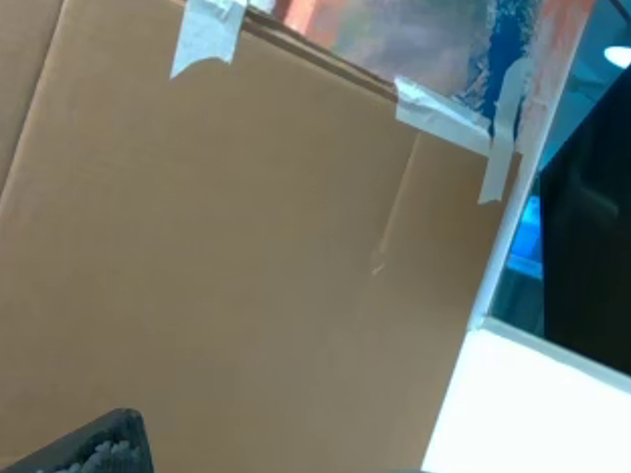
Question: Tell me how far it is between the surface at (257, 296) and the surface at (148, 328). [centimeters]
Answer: About 10.4 centimeters, straight-line.

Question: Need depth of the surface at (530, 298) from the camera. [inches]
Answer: About 34.2 inches.

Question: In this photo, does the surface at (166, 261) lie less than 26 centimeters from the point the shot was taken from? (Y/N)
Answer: N

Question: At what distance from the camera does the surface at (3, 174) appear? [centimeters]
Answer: 47.5 centimeters.

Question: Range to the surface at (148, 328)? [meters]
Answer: The depth is 0.575 meters.

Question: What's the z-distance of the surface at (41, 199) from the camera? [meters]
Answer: Maybe 0.493 meters.

